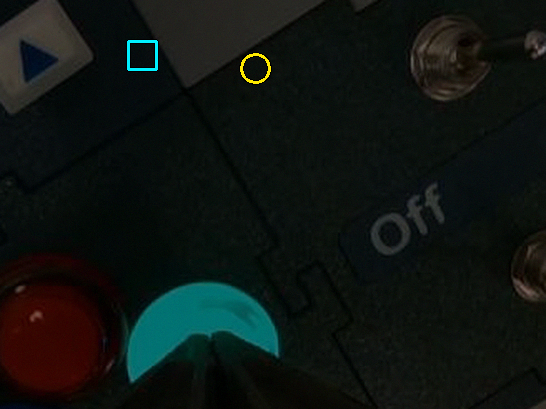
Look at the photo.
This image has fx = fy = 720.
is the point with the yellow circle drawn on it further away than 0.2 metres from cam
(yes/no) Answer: no
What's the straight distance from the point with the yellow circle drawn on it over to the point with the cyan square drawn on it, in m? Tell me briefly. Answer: Around 0.023 metres.
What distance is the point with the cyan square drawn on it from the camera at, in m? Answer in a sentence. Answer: The camera is 0.139 metres from the point with the cyan square drawn on it.
